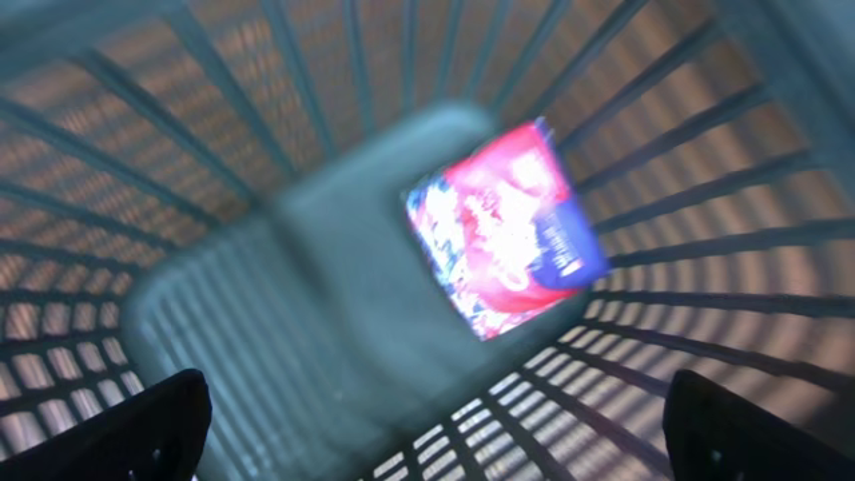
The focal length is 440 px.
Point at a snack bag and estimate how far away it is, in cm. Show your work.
Pixel: (494, 211)
Opposite edges: (469, 158), (544, 310)
Size in the image = √((544 - 469)² + (310 - 158)²) = 169 px
True size ≈ 12.8 cm
Distance from the camera = focal length × true size / size in the image = 440 × 12.8 / 169 = 33.3 cm
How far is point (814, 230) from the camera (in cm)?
19.5
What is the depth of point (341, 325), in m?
0.363
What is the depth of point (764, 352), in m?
0.207
